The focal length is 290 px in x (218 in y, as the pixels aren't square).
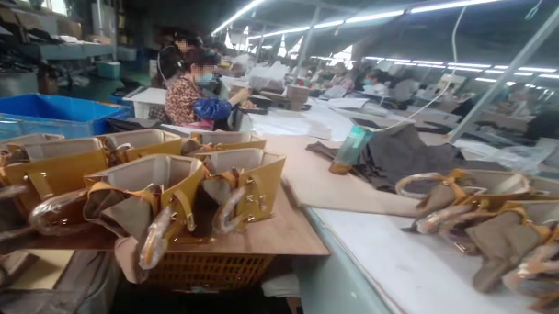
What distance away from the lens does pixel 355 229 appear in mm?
695

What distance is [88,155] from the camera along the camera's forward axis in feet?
1.510

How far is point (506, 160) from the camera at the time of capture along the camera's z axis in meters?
1.916

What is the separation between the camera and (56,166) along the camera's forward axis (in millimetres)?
418

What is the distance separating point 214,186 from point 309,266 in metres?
0.382

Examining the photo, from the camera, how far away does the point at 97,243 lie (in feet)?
1.520

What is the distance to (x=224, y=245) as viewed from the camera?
522mm

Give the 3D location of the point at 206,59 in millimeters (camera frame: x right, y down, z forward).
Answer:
(-426, -720, 1761)

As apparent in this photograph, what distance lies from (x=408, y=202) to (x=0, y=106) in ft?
6.663

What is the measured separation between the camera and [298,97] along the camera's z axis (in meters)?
2.390

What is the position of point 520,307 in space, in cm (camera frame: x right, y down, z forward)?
(43.4, 36.4, 53.8)

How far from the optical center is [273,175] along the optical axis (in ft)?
2.005

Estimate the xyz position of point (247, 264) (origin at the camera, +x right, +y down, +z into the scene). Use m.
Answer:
(-0.078, 0.372, 0.694)

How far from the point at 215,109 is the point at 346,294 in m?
1.493

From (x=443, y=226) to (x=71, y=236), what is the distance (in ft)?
2.478

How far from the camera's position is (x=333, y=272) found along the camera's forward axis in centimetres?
55.1

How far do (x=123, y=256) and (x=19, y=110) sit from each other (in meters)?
1.703

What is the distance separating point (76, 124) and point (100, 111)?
1.355ft
